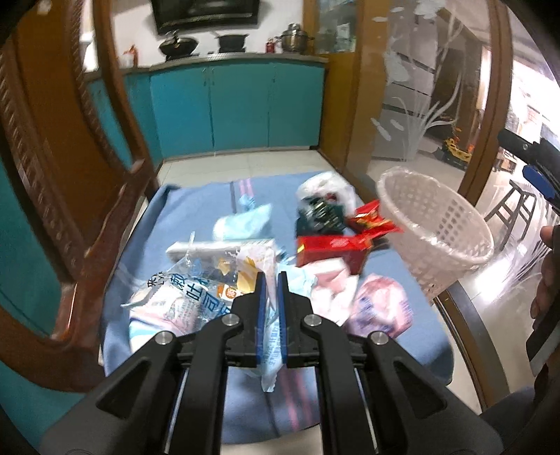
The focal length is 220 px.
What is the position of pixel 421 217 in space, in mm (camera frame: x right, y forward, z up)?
(386, 454, 20)

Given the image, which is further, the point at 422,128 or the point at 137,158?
the point at 422,128

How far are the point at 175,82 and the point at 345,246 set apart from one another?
5.065 feet

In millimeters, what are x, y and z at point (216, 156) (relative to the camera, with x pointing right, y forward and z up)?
(-426, 1579, 537)

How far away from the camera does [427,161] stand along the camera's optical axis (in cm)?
67.0

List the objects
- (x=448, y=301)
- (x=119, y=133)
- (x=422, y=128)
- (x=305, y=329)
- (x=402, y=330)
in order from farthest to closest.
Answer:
(x=119, y=133) → (x=422, y=128) → (x=448, y=301) → (x=402, y=330) → (x=305, y=329)

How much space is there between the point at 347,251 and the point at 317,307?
0.077 meters

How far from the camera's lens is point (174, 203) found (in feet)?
1.290

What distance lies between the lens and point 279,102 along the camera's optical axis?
1403 mm

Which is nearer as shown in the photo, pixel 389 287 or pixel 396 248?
pixel 389 287

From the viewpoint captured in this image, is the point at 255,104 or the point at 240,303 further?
the point at 255,104

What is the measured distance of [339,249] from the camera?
23.3cm

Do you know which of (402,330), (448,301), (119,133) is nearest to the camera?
(402,330)

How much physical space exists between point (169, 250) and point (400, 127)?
40.18 inches

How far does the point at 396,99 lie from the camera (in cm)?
75.3

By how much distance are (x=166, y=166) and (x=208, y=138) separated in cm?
39.0

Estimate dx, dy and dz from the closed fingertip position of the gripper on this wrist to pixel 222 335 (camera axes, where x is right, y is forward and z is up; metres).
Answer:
(-0.018, -0.060, -0.005)

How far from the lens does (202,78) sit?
3.834 feet

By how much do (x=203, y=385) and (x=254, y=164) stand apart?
1.522 metres

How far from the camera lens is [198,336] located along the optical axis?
0.069m

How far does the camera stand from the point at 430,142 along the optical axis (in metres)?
0.632

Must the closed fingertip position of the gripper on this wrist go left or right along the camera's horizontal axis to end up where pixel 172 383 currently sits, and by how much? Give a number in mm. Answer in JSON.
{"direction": "left", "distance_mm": 33}

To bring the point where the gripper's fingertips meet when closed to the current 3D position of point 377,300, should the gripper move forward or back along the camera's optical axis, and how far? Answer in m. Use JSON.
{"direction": "forward", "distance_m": 0.050}

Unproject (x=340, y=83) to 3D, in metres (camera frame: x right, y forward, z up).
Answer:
(0.467, 1.177, 0.963)

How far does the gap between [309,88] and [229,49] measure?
707mm

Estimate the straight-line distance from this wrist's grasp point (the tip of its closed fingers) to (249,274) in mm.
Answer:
15

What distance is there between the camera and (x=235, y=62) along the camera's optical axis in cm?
114.3
